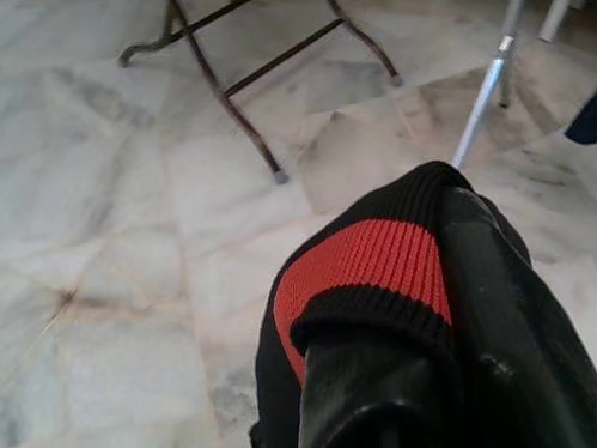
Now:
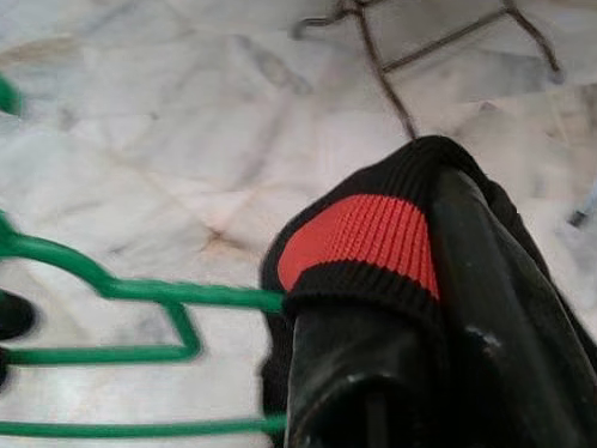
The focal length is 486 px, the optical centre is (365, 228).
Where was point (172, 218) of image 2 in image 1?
[8, 288]
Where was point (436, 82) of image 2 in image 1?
[283, 97]
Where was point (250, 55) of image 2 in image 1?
[74, 90]
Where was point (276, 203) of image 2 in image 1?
[134, 248]
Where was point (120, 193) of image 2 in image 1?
out of view
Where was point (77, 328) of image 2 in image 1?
out of view
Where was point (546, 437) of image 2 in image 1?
on the gripper
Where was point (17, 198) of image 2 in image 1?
out of view
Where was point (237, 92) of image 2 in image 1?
[65, 133]
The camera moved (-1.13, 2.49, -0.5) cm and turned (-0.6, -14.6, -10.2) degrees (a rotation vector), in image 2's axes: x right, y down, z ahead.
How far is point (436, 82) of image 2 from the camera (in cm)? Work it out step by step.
Same point in image 1: (283, 97)
Lens distortion: small
Corrected for the turn = (283, 97) rotated by (0.6, 14.6, 10.2) degrees = (432, 91)
Parallax in y = 91 - 82 = 9 px, too small to triangulate
Depth by eye ≈ 121.8 cm
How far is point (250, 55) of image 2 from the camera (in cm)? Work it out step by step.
Same point in image 1: (74, 90)
Lens distortion: small
Corrected for the turn = (74, 90) rotated by (0.6, 14.6, 10.2) degrees = (247, 64)
Parallax in y = 64 - 55 = 9 px, too small to triangulate
Depth by eye ≈ 131.2 cm
